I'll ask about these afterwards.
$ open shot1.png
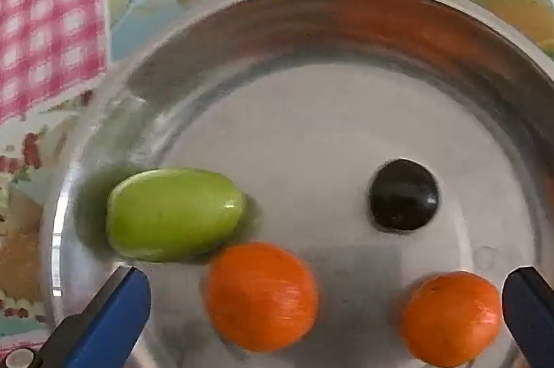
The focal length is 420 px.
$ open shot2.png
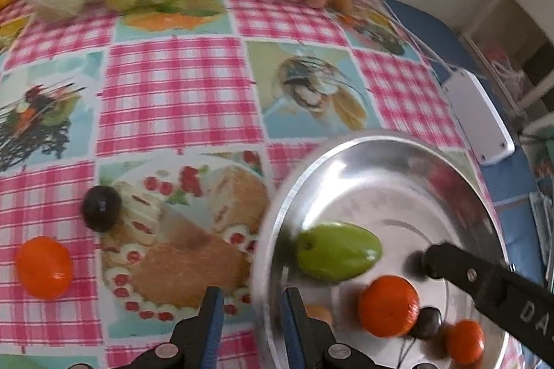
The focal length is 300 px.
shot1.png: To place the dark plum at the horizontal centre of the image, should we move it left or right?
Left.

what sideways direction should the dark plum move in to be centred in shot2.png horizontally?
Right.

